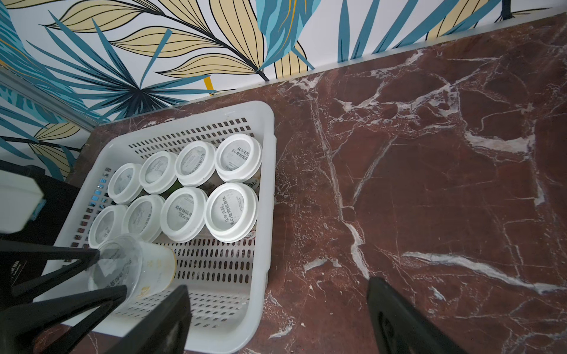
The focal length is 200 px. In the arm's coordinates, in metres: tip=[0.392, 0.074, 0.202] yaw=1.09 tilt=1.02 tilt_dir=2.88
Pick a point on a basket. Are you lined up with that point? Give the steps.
Basket: pixel (221, 270)
Where the gripper would land if lowered vertically: (329, 292)
Gap right in the image ≈ -0.157 m
Gap up in the image ≈ 0.025 m
Image right, in the arm's axes = (cos(yaw), sin(yaw)) = (cos(1.09), sin(1.09)) = (0.462, 0.887)
Image up, in the arm's axes = (-sin(yaw), cos(yaw)) = (-0.887, 0.462)
Move = gap right · image right + gap up · image up = -0.157 · (0.462, 0.887) + 0.025 · (-0.887, 0.462) = (-0.095, -0.128) m
Target = tip + move = (0.392, 0.074) + (-0.095, -0.128) = (0.297, -0.054) m
Distance to move = √((-0.095)² + (-0.128)²) = 0.159 m
Lined up (within 0.02 m)? 0.159 ≥ 0.02, so no
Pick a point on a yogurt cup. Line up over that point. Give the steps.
Yogurt cup: pixel (239, 151)
Where the gripper would land if lowered vertically: (329, 292)
Gap right in the image ≈ -0.097 m
Gap up in the image ≈ 0.162 m
Image right, in the arm's axes = (cos(yaw), sin(yaw)) = (cos(1.09), sin(1.09)) = (0.462, 0.887)
Image up, in the arm's axes = (-sin(yaw), cos(yaw)) = (-0.887, 0.462)
Move = gap right · image right + gap up · image up = -0.097 · (0.462, 0.887) + 0.162 · (-0.887, 0.462) = (-0.189, -0.011) m
Target = tip + move = (0.392, 0.074) + (-0.189, -0.011) = (0.203, 0.063) m
Distance to move = √((-0.189)² + (-0.011)²) = 0.189 m
Lined up before moving (within 0.02 m)? 0.189 ≥ 0.02, so no
